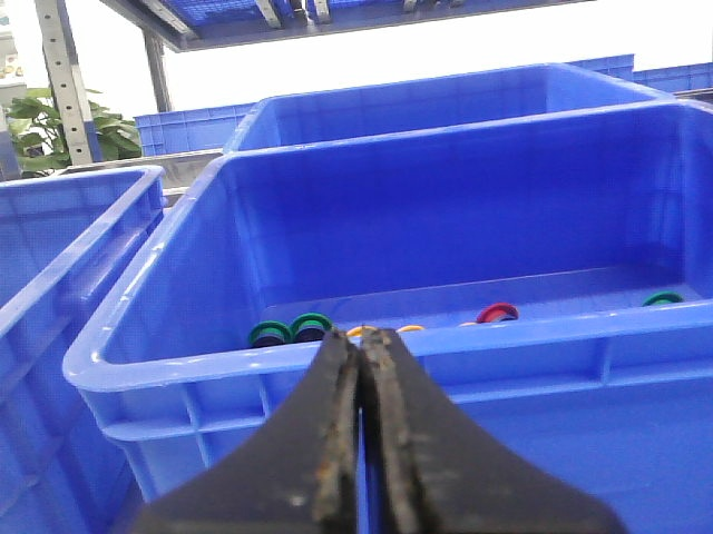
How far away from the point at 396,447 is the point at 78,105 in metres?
1.464

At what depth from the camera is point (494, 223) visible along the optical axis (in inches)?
20.61

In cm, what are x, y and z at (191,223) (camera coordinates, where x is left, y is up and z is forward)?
(11.3, 1.3, 37.1)

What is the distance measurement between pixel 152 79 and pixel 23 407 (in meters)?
1.931

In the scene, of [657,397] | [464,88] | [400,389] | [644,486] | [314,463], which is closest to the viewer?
[314,463]

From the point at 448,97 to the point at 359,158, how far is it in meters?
0.361

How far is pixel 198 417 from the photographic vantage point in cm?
21.7

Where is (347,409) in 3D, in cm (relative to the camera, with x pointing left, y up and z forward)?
(0.2, -2.6, 8.6)

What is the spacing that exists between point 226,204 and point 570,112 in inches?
12.42

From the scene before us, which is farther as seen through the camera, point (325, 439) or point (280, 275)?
point (280, 275)

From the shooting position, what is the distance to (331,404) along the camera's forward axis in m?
0.082

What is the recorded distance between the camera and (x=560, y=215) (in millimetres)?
522

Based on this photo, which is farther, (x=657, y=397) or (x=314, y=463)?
(x=657, y=397)

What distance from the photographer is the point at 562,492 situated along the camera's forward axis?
0.060 meters

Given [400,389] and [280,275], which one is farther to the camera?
[280,275]

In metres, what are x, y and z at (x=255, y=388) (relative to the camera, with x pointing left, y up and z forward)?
(0.039, -0.057, 0.212)

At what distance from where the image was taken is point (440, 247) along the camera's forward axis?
21.00 inches

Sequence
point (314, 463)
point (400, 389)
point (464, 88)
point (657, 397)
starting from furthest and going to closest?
point (464, 88)
point (657, 397)
point (400, 389)
point (314, 463)

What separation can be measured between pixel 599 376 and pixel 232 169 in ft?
1.191

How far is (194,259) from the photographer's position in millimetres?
368

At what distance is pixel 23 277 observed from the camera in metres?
0.533

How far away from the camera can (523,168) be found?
1.644ft

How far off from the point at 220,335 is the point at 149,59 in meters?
1.835
